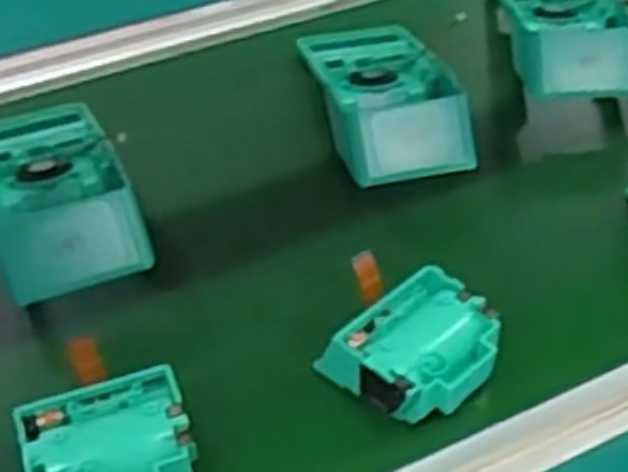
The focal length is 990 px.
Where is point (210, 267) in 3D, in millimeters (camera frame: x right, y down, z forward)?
(-60, 19, 592)

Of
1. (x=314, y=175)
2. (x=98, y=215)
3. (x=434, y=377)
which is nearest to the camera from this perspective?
(x=434, y=377)

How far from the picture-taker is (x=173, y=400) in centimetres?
47.9

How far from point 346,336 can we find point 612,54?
304mm

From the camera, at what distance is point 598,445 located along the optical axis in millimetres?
488

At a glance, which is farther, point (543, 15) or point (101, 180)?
point (543, 15)

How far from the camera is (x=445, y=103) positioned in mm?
620

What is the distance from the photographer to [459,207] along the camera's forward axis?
0.621m

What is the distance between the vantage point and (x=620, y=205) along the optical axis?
61.8cm

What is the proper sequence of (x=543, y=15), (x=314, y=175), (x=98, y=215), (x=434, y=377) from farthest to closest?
(x=543, y=15)
(x=314, y=175)
(x=98, y=215)
(x=434, y=377)

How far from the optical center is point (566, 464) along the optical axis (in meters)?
0.480

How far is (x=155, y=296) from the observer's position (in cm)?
57.4

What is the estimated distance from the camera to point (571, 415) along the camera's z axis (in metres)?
0.503

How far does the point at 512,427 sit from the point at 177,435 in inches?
6.72

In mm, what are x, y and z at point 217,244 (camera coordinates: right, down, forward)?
(-58, 6, 607)

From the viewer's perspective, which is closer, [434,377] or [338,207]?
[434,377]

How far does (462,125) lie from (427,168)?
0.115 ft

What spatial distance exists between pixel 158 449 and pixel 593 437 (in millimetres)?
217

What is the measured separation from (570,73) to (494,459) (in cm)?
30.5

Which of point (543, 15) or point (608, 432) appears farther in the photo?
point (543, 15)

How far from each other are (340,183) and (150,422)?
231 mm

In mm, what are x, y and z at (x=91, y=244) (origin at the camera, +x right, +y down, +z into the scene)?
(-124, 5, 574)

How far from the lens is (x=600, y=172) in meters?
0.639
